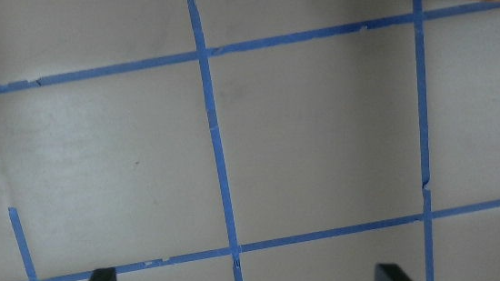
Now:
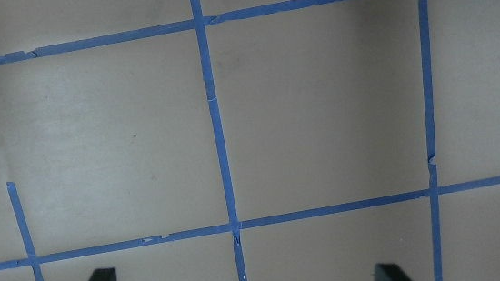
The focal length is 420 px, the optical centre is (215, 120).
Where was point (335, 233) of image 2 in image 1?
[331, 256]
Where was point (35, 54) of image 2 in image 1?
[38, 83]
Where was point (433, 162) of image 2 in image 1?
[427, 188]
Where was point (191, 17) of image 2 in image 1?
[194, 49]
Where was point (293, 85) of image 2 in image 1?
[293, 115]
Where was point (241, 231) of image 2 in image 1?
[240, 254]
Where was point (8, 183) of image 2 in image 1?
[10, 208]
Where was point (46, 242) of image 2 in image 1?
[48, 266]
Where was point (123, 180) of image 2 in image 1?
[125, 206]
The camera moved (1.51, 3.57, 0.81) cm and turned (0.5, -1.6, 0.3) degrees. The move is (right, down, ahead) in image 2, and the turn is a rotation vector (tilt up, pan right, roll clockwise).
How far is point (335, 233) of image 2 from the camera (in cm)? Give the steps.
Same point in image 1: (331, 256)
Lens distortion: small
With the camera's turn undone = (331, 256) rotated by (-0.5, 1.6, -0.3) degrees = (345, 261)
Parallax in y = 261 - 233 = 28 px
Pixels from centre = 261 - 120 = 141 px
Depth = (focal length * move down - pixels from centre * move ahead) / parallax = (420 * 3.57 - 141 * 0.81) / 28 = (1499.4 - 114.21) / 28 = 1385.19 / 28 = 49.5 cm
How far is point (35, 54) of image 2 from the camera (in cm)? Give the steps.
Same point in image 1: (38, 83)
Lens distortion: small
With the camera's turn undone = (38, 83) rotated by (-0.5, 1.6, -0.3) degrees = (52, 88)
Parallax in y = 88 - 54 = 34 px
Pixels from centre = 88 - 120 = -32 px
Depth = (focal length * move down - pixels from centre * move ahead) / parallax = (420 * 3.57 - (-32) * 0.81) / 34 = (1499.4 - (-25.92)) / 34 = 1525.32 / 34 = 44.9 cm
